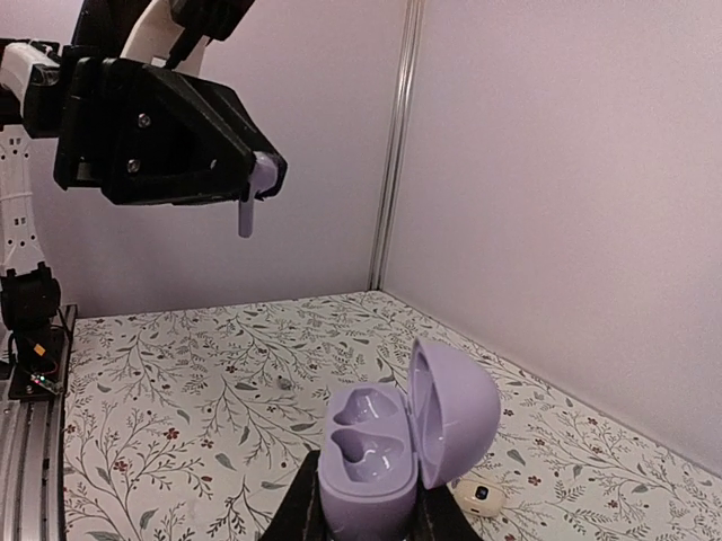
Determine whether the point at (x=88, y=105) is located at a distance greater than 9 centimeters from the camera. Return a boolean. true
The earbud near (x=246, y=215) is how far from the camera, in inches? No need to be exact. The earbud near (x=246, y=215) sits about 6 inches away.
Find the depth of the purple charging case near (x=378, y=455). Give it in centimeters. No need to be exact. Its depth is about 7 centimeters.
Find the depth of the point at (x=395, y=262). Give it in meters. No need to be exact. I'd estimate 0.97 meters.
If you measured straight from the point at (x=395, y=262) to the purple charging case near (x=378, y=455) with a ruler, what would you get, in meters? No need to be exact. Roughly 0.90 meters.
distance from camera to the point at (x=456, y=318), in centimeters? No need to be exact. The point at (x=456, y=318) sits about 81 centimeters away.
